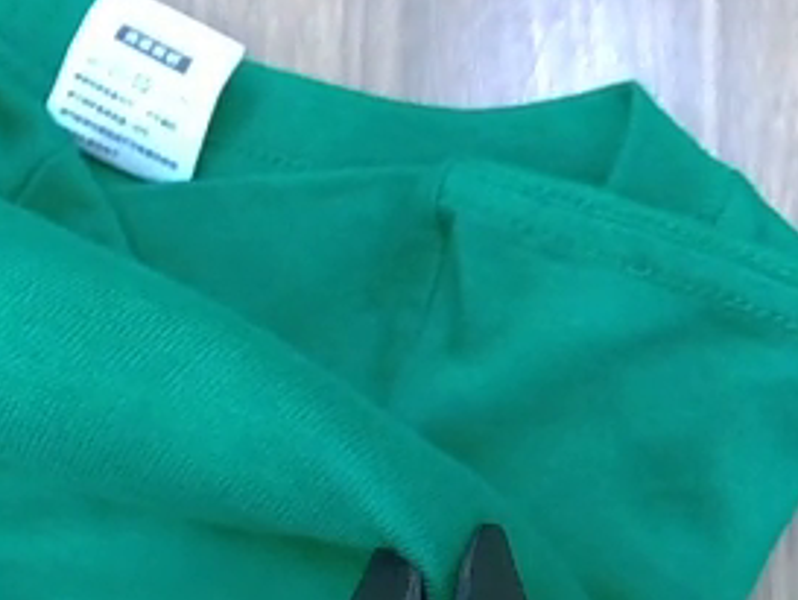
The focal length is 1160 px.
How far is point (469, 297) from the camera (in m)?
0.200
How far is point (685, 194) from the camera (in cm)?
20.3
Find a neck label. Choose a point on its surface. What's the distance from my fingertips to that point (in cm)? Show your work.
Where the fingertips would meet: at (453, 553), depth ≈ 14.9 cm
Neck label: at (147, 77), depth ≈ 20.4 cm
Forward = object depth − fingertip depth = 20.4 − 14.9 = 5.5 cm
Right of the fingertips ≈ -5.6 cm
Down from the fingertips ≈ -7.7 cm
Total distance = √(forward² + right² + down²) = √(5.5² + (-5.6)² + (-7.7)²) = 11.0 cm
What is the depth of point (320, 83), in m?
0.210
